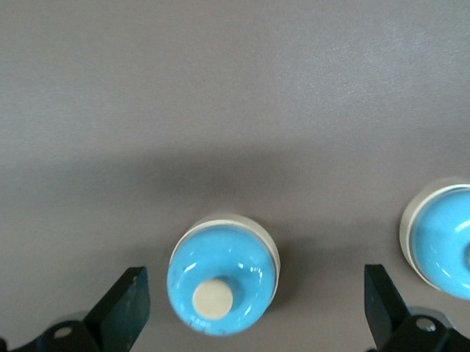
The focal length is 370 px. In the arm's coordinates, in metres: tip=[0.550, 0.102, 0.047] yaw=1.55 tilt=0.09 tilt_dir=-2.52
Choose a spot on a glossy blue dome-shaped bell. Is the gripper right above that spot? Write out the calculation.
Glossy blue dome-shaped bell: at (464, 239)
Where the gripper would land: (263, 247)
Offset right in the picture ≈ 0.104 m
Offset up in the picture ≈ 0.007 m
Picture right, in the arm's axes = (cos(yaw), sin(yaw)) = (cos(1.55), sin(1.55)) = (0.021, 1.000)
Picture up, in the arm's axes = (-sin(yaw), cos(yaw)) = (-1.000, 0.021)
Move = offset right × picture right + offset up × picture up = 0.104 × (0.021, 1.000) + 0.007 × (-1.000, 0.021) = (-0.005, 0.104) m
Goal = tip + move = (0.550, 0.102) + (-0.005, 0.104) = (0.545, 0.206) m
Distance to move = √((-0.005)² + 0.104²) = 0.104 m
Lined up (within 0.02 m)? 0.104 ≥ 0.02, so no
